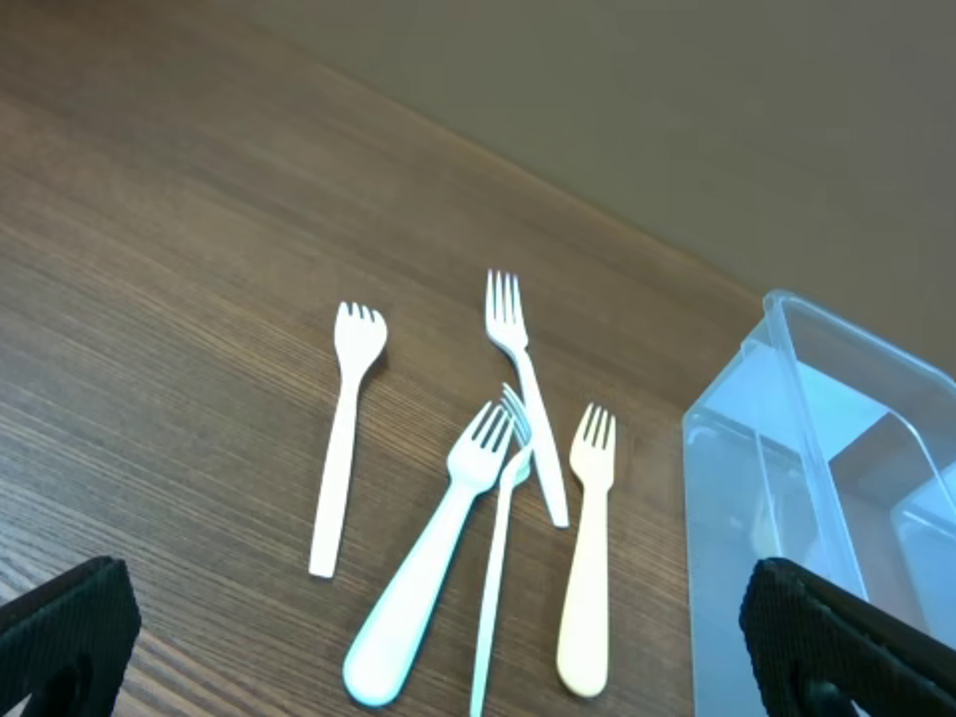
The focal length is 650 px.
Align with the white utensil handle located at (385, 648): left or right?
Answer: Hmm, left.
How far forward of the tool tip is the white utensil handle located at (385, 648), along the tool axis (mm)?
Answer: Approximately 92 millimeters.
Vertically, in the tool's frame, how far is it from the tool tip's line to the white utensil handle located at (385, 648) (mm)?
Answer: 123 millimeters down in the tool frame.
